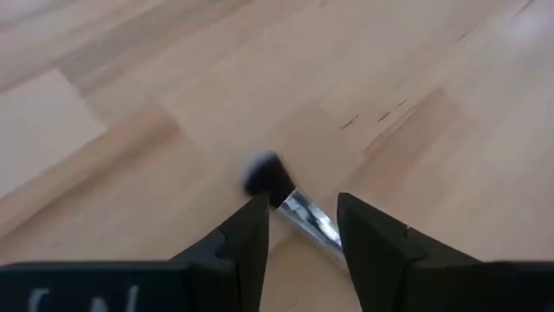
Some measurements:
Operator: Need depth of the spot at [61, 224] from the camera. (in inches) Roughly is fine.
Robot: 5 inches
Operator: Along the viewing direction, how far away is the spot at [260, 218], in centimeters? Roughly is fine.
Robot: 8 centimeters
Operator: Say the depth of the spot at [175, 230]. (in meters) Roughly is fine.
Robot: 0.13 meters
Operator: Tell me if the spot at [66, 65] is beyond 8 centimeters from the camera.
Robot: yep
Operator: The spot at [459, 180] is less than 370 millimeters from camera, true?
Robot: yep
